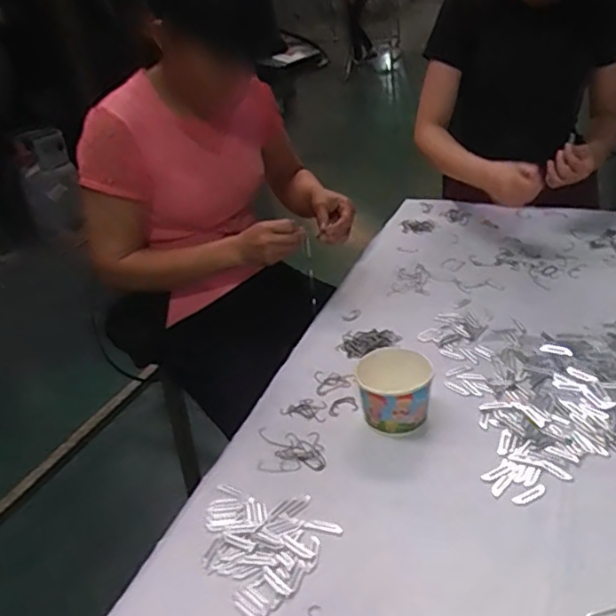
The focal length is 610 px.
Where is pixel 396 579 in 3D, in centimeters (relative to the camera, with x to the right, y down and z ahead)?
(8.5, 26.1, 58.3)

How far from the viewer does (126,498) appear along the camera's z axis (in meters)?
1.786

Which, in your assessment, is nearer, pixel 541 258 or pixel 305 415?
pixel 305 415

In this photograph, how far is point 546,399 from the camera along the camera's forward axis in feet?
2.525

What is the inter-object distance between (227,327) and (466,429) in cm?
57.9

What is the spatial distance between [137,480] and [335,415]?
1.222m

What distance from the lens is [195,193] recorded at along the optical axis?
107.7cm

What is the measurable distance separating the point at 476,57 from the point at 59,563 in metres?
1.606

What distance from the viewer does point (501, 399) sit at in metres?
0.775

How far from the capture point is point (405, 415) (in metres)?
0.724

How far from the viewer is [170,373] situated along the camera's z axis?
1231 mm

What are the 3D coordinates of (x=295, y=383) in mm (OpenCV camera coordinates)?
(-18, 105, 845)

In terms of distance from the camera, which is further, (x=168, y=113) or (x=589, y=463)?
(x=168, y=113)

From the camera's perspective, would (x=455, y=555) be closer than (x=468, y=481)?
Yes

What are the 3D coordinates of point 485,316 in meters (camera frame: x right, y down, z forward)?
(0.278, 0.013, 0.948)

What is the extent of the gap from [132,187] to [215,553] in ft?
2.050

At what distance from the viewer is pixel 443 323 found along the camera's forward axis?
0.940 m

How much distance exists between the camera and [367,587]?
57.5 centimetres

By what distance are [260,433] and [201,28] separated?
0.580m

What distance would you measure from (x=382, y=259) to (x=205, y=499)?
60.0 centimetres

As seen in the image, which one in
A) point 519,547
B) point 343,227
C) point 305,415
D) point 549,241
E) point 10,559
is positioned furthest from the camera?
point 10,559

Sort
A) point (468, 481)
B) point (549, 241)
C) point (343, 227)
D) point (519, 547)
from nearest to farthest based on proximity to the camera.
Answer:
point (519, 547) < point (468, 481) < point (343, 227) < point (549, 241)

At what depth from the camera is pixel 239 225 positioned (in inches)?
43.39
